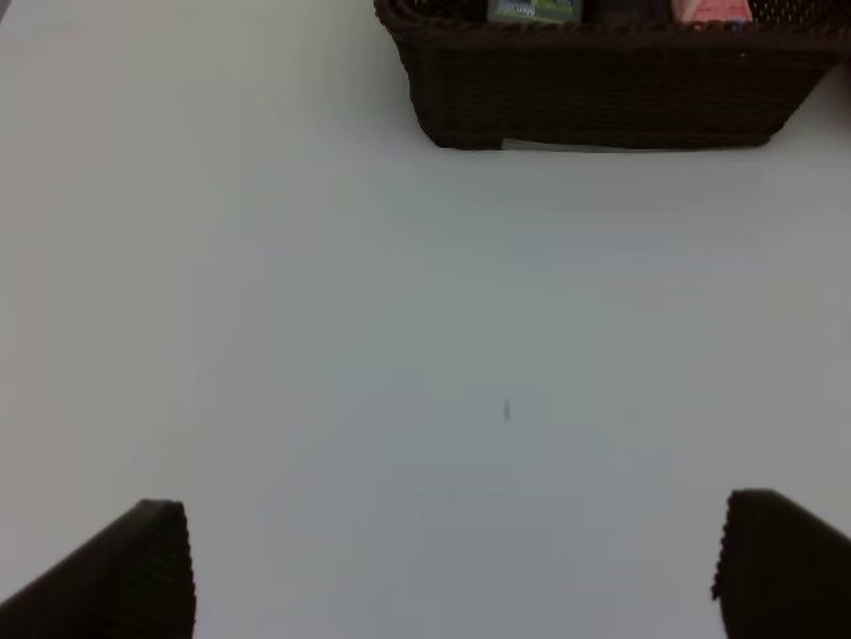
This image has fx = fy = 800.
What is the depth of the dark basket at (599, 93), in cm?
47.3
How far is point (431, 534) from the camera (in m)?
0.378
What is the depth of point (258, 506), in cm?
38.1
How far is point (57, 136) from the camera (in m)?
0.512
